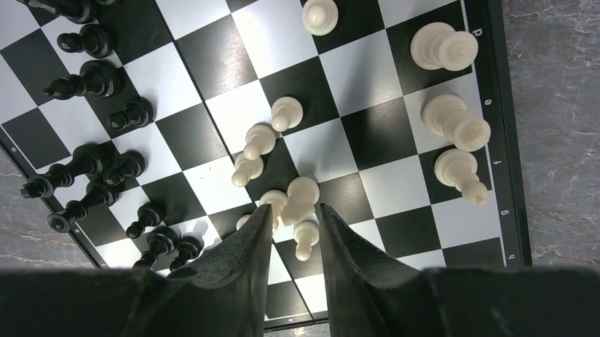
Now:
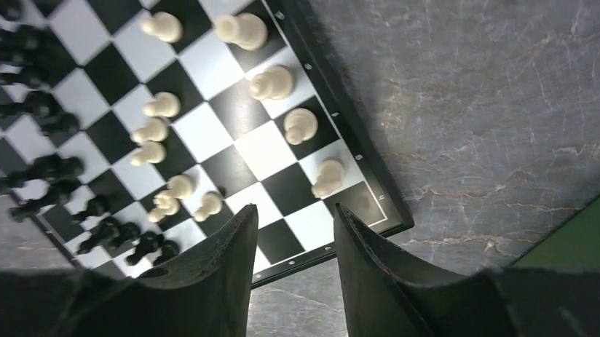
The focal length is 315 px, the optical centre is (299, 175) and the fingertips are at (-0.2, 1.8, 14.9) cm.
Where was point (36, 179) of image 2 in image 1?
[82, 174]
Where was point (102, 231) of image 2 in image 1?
[155, 245]
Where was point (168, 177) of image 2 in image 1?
[258, 195]
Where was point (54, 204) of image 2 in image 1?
[98, 206]
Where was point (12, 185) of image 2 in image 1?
[56, 185]
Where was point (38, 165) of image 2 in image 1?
[85, 156]
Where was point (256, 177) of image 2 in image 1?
[373, 214]
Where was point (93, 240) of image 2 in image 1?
[148, 256]
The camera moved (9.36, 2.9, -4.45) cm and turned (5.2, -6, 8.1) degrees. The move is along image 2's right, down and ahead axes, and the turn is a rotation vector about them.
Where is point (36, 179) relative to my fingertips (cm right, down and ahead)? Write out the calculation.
In image 1: (82, 174)
Lens distortion: small
With the camera's turn undone = (82, 174) rotated by (-5.2, 6, -8.1) degrees = (130, 228)
Shift in x = 130 - 36 = 94 px
Pixels from centre = 130 - 299 = -169 px
Depth = (focal length · move right - pixels from centre · move ahead) / shift = (315 · 9.36 - (-169) · (-4.45)) / 94 = (2948.4 - 752.05) / 94 = 2196.35 / 94 = 23.4 cm
Right of the camera ≈ -19.8 cm
Down from the camera ≈ 0.3 cm
Offset = (right, down, depth) - fingertips = (-19.8, 0.3, 23.4) - (-0.2, 1.8, 14.9) = (-19.6, -1.5, 8.5) cm
Between the fingers? no
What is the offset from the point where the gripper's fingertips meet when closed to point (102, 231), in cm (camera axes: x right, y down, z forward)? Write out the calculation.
In image 1: (155, 245)
Lens distortion: small
With the camera's turn undone = (155, 245) rotated by (-5.2, 6, -8.1) degrees = (203, 289)
Shift in x = 203 - 102 = 101 px
Pixels from centre = 203 - 299 = -96 px
Depth = (focal length · move right - pixels from centre · move ahead) / shift = (315 · 9.36 - (-96) · (-4.45)) / 101 = (2948.4 - 427.2) / 101 = 2521.2 / 101 = 25.0 cm
Right of the camera ≈ -15.8 cm
Down from the camera ≈ 4.5 cm
Offset = (right, down, depth) - fingertips = (-15.8, 4.5, 25.0) - (-0.2, 1.8, 14.9) = (-15.6, 2.7, 10.1) cm
Between the fingers? no
